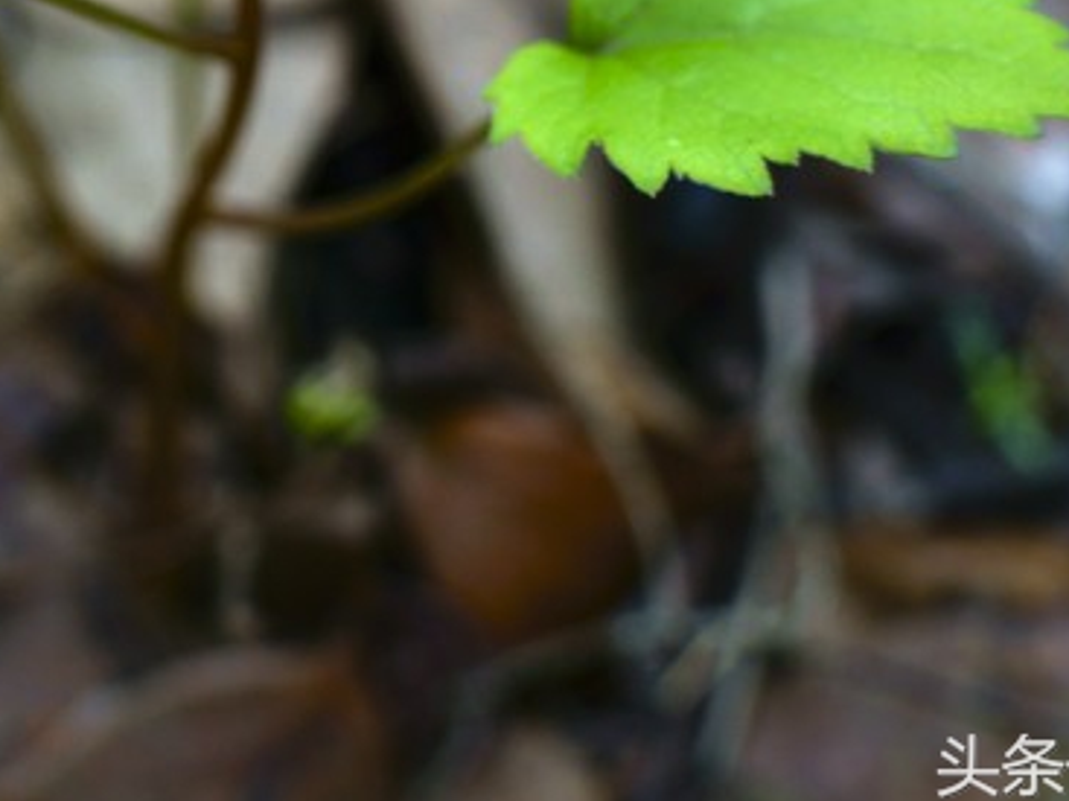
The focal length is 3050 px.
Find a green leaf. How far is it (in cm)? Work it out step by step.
Pixel: (787, 24)
Edges: (502, 71), (1055, 24)
Apparent span = sqrt((1055 - 502)^2 + (71 - 24)^2) = 555 px
Actual span: about 3.4 cm
Depth = focal length * actual span / apparent span = 3050 * 3.4 / 555 = 18.7 cm
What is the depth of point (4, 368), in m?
0.275
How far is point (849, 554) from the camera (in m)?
0.270
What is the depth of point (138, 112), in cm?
27.7
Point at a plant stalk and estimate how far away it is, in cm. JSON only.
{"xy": [249, 18], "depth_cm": 19.6}
